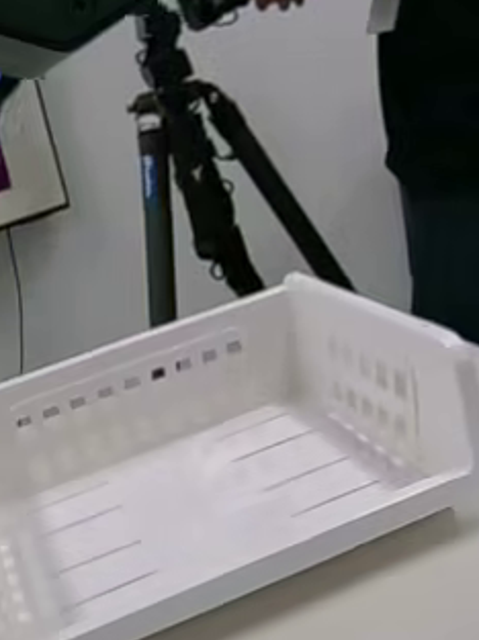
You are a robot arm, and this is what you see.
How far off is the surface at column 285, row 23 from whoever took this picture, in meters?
2.1 meters.
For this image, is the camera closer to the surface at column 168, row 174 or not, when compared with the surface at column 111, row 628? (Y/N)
N.
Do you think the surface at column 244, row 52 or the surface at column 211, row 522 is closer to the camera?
The surface at column 211, row 522.
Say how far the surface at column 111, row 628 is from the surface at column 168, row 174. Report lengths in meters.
0.8 meters.
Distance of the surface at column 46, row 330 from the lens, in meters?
2.1 meters.
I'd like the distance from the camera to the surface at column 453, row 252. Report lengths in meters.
1.2 meters.
